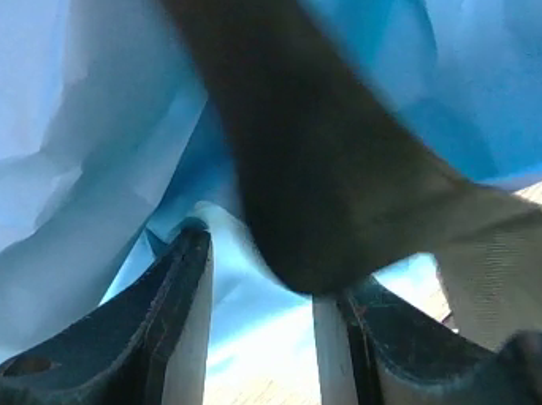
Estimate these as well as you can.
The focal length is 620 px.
Relative to the camera, pixel (67, 195) sits at a depth of 103 mm.
Seen from the camera, pixel (235, 260) lies at a depth of 144 mm.
The 3D distance between pixel (67, 195) and pixel (133, 190) comes to 11 mm.
Along the camera's viewing axis, pixel (32, 266) is 107 mm out.
